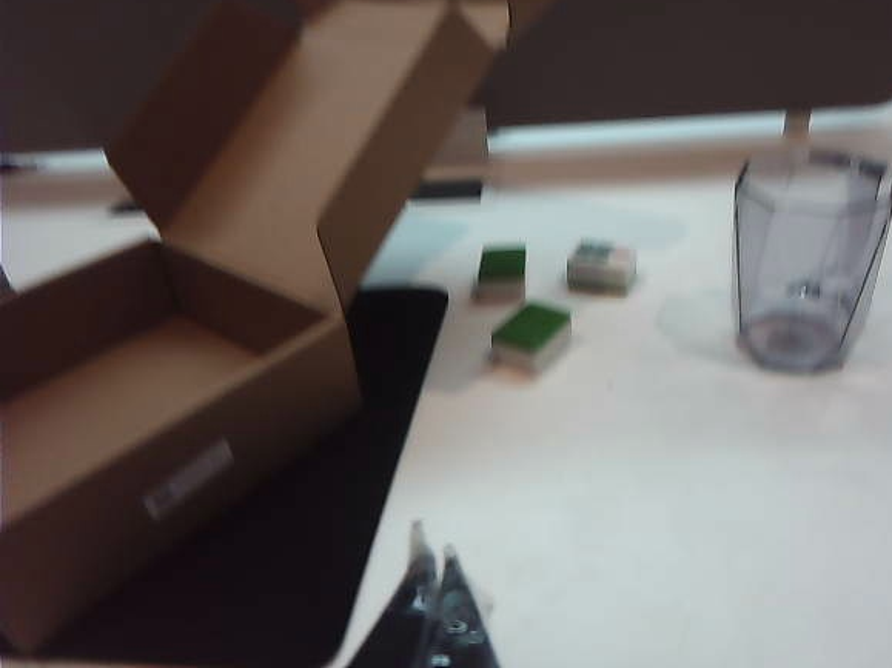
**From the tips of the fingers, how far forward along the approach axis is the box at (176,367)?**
29.3 centimetres

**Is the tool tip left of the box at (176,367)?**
no

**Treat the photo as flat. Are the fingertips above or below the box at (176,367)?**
below

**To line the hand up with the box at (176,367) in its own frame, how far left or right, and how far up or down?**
left by 20.5 centimetres, then down by 19.2 centimetres

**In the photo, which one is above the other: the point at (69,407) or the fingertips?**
the point at (69,407)

